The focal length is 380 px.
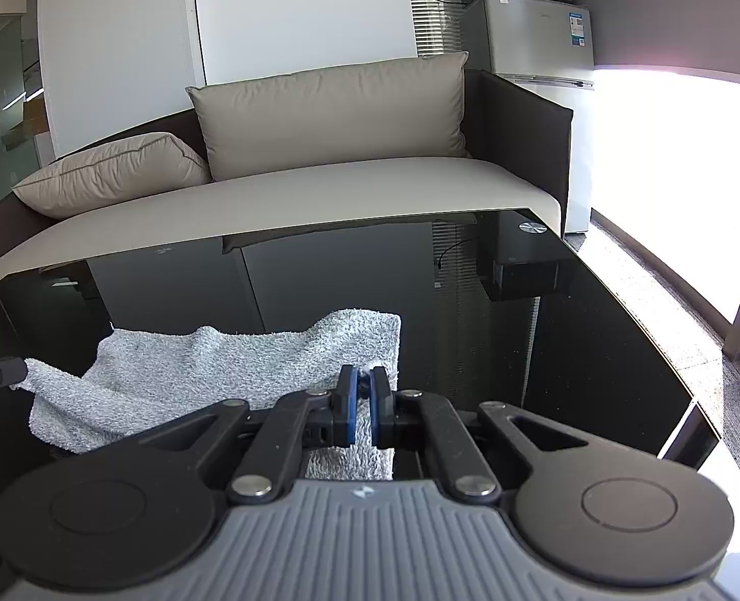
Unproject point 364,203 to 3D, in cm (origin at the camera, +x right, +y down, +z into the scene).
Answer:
(-1.2, -20.0, 76.6)

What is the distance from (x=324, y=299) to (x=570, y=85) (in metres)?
1.473

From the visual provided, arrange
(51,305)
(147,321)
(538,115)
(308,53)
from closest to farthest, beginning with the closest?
(147,321), (51,305), (538,115), (308,53)

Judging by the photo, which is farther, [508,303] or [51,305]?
[51,305]

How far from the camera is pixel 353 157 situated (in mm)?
1192

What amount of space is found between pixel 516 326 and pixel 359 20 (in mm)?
1482

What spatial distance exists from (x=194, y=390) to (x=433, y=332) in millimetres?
199

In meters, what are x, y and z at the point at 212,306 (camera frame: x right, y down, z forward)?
(-0.171, 0.007, 0.388)

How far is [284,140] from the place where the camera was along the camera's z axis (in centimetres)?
116.4

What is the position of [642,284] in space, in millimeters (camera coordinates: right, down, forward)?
(1026, -49, 1154)

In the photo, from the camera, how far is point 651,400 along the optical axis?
0.208m

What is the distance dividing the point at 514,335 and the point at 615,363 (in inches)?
3.49

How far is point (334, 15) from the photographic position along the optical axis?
1.211 meters

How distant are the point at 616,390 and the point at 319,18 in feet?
5.296

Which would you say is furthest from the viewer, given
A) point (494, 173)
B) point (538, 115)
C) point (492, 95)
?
point (492, 95)

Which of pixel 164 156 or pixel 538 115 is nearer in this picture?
pixel 538 115

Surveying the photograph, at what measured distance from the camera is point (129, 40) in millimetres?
1183

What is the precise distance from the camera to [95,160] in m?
1.117

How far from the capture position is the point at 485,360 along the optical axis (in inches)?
10.73

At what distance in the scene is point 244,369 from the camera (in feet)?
0.941

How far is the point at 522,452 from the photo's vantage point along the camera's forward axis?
0.065m

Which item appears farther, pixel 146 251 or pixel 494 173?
pixel 494 173

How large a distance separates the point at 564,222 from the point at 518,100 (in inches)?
15.15
